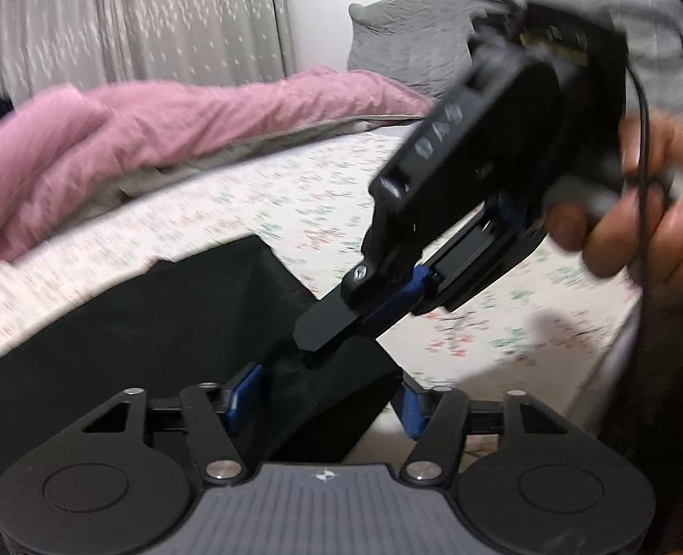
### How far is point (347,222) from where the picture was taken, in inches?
15.0 in

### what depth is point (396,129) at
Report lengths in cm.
83.8 cm

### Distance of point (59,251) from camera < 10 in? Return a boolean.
false

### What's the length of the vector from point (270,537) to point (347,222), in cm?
35.7 cm

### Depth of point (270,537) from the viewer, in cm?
4.0 cm

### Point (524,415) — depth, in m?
0.081 m

